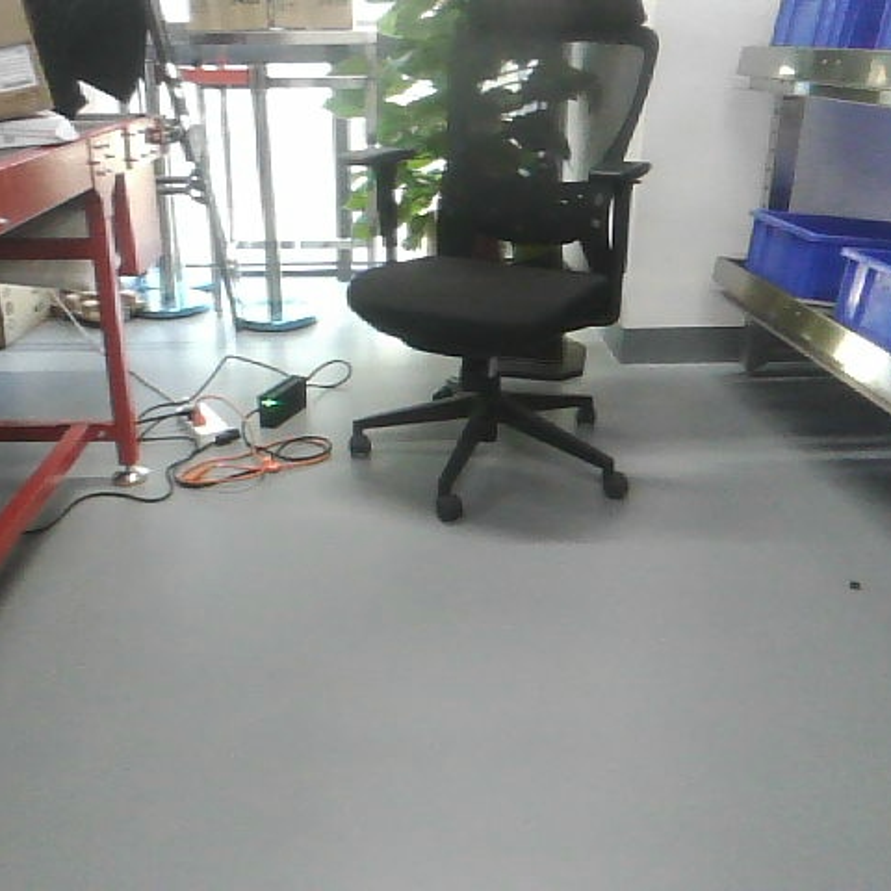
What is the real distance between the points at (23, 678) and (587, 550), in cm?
108.0
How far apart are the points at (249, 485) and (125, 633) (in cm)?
58.7
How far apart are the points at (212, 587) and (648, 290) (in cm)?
160.2
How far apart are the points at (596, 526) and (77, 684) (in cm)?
109.7
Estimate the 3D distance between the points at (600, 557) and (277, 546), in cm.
66.6
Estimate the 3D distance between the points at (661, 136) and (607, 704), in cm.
173.1
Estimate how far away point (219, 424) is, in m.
2.45
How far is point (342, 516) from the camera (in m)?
2.00
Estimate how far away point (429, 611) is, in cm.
169.7
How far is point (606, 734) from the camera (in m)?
1.39
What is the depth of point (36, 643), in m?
1.64
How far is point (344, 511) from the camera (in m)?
2.02
